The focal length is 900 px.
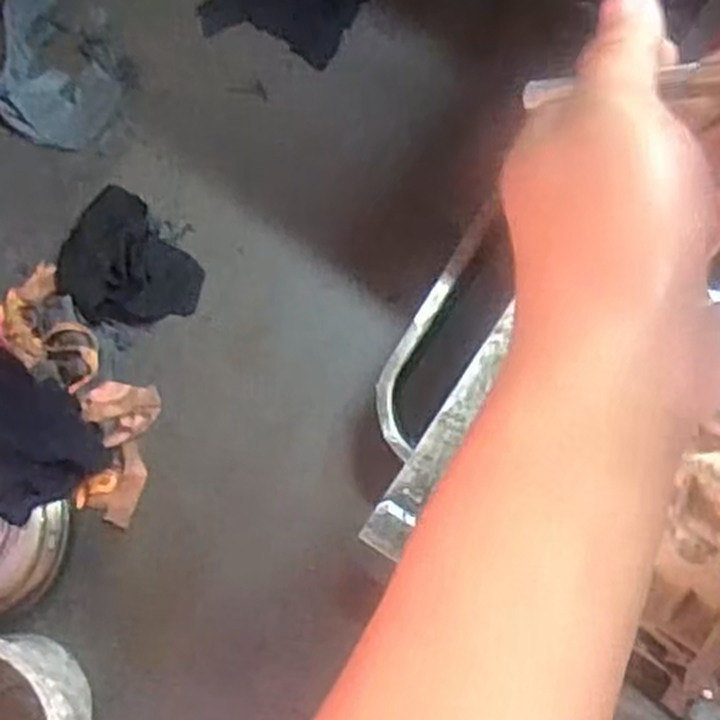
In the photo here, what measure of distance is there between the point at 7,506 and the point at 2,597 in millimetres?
123

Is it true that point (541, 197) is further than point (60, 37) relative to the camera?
No

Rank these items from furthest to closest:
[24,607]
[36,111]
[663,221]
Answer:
[36,111]
[24,607]
[663,221]

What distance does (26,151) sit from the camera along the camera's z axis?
1280 mm

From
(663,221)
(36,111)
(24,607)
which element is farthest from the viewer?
(36,111)

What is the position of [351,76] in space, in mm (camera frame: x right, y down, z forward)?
(-13, -402, 1315)

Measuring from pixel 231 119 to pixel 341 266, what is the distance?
259 mm

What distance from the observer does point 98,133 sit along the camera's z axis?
1.299 meters

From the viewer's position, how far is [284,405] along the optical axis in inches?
49.84

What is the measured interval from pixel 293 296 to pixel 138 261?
22.3 centimetres

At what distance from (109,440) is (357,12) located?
2.261 ft

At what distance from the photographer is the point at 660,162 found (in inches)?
9.22

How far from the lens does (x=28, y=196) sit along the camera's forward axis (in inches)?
50.64

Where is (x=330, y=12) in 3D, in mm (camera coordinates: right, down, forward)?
(-43, -488, 1305)

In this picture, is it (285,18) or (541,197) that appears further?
(285,18)

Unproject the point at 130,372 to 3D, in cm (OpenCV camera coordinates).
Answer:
(-31.5, 1.7, 122.8)

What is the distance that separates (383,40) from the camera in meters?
1.316

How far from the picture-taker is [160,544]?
124.0 cm

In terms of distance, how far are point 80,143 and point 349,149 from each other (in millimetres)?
384

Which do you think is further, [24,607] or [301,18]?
[301,18]

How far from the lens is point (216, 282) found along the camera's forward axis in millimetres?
1260

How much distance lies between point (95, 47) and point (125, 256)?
31.6 centimetres

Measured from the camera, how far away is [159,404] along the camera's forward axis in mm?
1236
